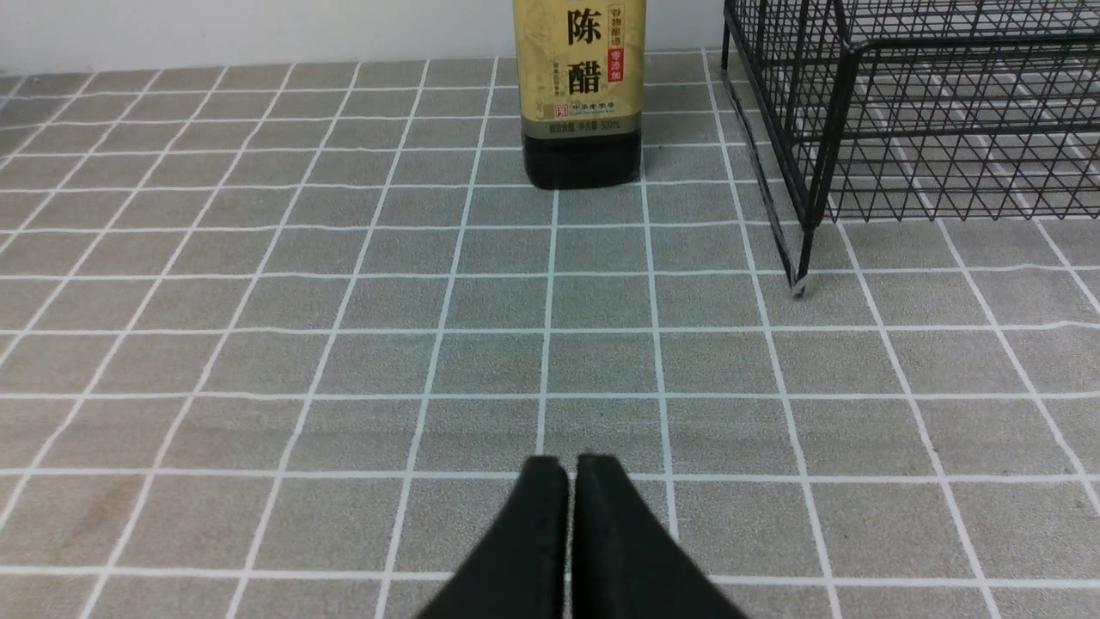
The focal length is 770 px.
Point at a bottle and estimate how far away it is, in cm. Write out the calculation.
Position in the image: (578, 35)
Edges: (520, 94), (641, 94)
Size in pixels = 641 - 520 = 121 px
Real size ~ 6.0 cm
Distance = focal length * real size / size in pixels = 770 * 6.0 / 121 = 38.2 cm
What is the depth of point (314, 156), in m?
0.459
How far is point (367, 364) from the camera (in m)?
0.331
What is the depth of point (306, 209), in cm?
41.8
